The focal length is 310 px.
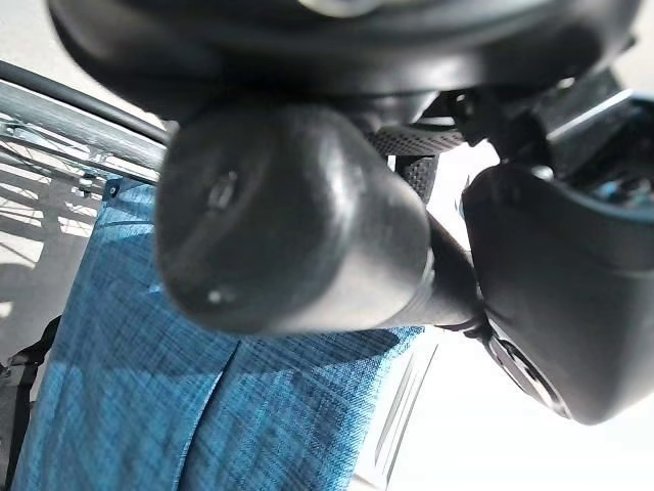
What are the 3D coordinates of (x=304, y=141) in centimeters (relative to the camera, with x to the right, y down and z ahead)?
(-0.5, -1.5, 4.2)

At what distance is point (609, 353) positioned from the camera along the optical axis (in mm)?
62

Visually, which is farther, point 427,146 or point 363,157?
point 427,146

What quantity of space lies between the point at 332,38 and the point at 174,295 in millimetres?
43

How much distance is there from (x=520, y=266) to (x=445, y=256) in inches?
0.69

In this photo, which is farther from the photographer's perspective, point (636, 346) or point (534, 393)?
point (534, 393)

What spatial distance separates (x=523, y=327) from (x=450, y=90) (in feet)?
0.18

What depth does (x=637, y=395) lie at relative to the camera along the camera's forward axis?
0.07 meters

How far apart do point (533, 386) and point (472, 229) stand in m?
0.05

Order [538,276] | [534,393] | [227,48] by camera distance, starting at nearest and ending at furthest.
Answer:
[227,48], [538,276], [534,393]

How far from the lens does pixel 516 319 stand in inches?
2.94

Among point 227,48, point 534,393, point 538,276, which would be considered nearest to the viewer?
point 227,48

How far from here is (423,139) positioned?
0.09 meters

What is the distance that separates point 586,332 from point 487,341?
0.04 metres

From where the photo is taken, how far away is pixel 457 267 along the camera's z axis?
83 millimetres

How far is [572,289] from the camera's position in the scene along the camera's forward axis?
0.06 meters

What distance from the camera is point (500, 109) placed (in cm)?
6.1

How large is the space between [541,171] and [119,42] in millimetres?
67

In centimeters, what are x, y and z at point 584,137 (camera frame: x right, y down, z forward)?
(4.2, -2.0, 5.3)

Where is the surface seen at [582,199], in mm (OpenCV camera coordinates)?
(40, -9, 51)

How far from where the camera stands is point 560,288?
0.06 m

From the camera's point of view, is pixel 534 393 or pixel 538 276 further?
pixel 534 393

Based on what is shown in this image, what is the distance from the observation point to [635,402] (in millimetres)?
68
